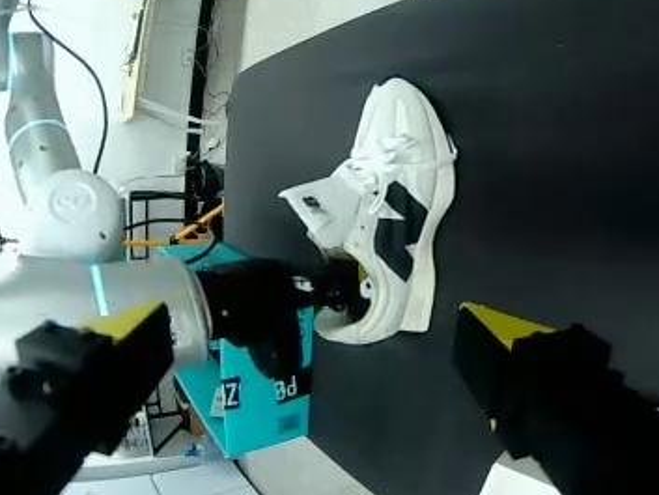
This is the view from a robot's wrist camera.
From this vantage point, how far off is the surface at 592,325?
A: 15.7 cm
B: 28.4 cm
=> B
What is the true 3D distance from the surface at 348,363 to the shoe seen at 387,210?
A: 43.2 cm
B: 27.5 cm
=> B
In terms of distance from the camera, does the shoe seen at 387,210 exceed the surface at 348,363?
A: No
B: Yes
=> A
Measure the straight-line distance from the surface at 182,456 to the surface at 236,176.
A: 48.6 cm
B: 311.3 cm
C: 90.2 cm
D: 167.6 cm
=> B
